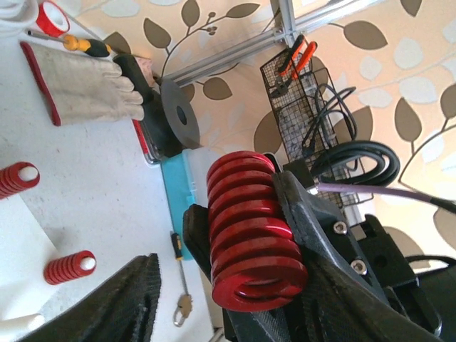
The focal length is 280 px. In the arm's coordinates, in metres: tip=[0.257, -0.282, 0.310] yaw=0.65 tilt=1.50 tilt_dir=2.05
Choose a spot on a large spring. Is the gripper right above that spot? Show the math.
Large spring: pixel (258, 272)
Going straight down, the gripper lands at: (234, 272)
Offset right in the image ≈ -0.009 m (as if seen from straight overhead; perspective puts the point's pixel right of the landing spot)
Offset up in the image ≈ -0.009 m
Image right, in the arm's axes = (cos(yaw), sin(yaw)) = (cos(0.65), sin(0.65)) = (0.796, 0.605)
Image up, in the arm's axes = (-sin(yaw), cos(yaw)) = (-0.605, 0.796)
Move = offset right × image right + offset up × image up = -0.009 × (0.796, 0.605) + (-0.009) × (-0.605, 0.796) = (-0.002, -0.013) m
New position = tip + move = (0.257, -0.282) + (-0.002, -0.013) = (0.255, -0.295) m
Distance to move = √((-0.002)² + (-0.013)²) = 0.013 m
Lined up (within 0.02 m)? 0.013 < 0.02, so yes
